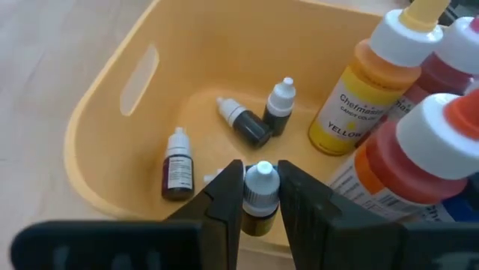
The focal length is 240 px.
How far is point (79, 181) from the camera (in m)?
0.073
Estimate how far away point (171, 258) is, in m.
0.036
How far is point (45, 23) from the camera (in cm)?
23.5
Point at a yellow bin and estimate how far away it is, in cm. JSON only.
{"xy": [223, 47], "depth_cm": 17.6}
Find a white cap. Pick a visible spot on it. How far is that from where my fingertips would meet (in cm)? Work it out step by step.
Where the fingertips would meet: pixel (262, 177), depth: about 10.9 cm
White cap: pixel (280, 103), depth: about 15.8 cm
Ahead = object depth - fingertip depth = 15.8 - 10.9 = 4.9 cm
Right of the fingertips: about 1.6 cm
Down from the fingertips: about -3.9 cm
Straight-line distance = sqrt(ahead^2 + right^2 + down^2) = sqrt(4.9^2 + 1.6^2 + (-3.9)^2) = 6.5 cm
